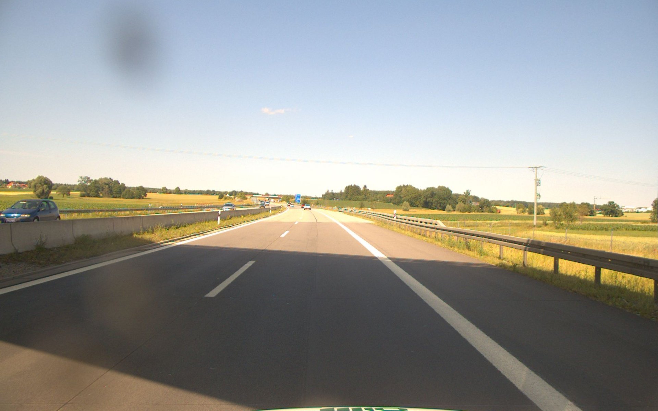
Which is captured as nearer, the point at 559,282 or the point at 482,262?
the point at 559,282

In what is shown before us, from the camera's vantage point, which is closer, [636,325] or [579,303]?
[636,325]

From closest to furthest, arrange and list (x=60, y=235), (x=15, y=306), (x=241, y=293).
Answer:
(x=15, y=306) → (x=241, y=293) → (x=60, y=235)

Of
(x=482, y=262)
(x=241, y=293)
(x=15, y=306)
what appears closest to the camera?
(x=15, y=306)

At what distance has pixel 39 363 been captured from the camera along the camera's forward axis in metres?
5.32

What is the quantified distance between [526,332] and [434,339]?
125 cm

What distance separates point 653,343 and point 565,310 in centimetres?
189

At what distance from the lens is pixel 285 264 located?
14.5 metres

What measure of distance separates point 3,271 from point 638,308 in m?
12.4

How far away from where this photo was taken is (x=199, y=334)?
6.62 m

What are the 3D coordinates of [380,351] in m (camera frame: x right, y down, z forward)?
(0.50, 1.52, 5.92)

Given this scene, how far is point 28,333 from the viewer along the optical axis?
662 cm

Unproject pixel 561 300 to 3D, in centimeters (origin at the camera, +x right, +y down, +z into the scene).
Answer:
(377, 155, 920)

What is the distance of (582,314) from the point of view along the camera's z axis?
8.03 metres

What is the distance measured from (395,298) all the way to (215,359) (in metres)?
4.34

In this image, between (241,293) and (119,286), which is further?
(119,286)

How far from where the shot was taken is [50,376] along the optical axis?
4994 millimetres

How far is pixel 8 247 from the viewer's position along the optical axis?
13.8 metres

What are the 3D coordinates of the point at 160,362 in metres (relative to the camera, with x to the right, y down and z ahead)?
(-1.70, 1.50, 5.42)

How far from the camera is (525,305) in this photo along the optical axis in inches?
340

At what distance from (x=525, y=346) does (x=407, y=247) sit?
14.8 meters

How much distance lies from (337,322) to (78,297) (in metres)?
4.71

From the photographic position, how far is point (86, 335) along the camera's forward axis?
648 cm
